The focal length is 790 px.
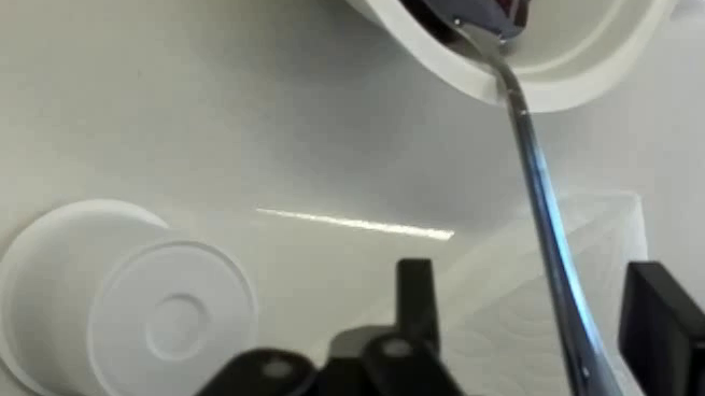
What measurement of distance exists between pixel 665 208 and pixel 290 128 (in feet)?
0.650

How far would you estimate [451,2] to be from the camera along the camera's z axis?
0.700 ft

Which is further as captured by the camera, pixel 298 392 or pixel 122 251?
pixel 122 251

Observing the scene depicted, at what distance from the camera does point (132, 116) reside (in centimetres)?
20.2

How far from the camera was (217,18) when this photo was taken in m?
0.214

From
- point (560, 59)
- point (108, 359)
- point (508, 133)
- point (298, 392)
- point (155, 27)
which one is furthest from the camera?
point (508, 133)

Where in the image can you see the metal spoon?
(534, 160)

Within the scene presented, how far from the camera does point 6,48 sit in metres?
0.184

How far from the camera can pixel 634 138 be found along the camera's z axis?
1.077 feet

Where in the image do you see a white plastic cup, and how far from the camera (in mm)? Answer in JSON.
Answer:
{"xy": [154, 317], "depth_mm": 159}

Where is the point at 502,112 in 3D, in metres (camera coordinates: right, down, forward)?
(0.053, -0.030, 0.280)

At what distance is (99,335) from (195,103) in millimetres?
78

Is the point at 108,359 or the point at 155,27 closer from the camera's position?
the point at 108,359

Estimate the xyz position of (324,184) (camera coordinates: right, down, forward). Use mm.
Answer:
(-8, -4, 237)

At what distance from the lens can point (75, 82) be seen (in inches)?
7.62

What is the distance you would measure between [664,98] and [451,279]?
145 mm

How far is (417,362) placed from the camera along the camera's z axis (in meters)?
0.121

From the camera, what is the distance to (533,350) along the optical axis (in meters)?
0.271

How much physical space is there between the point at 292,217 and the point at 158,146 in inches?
1.77
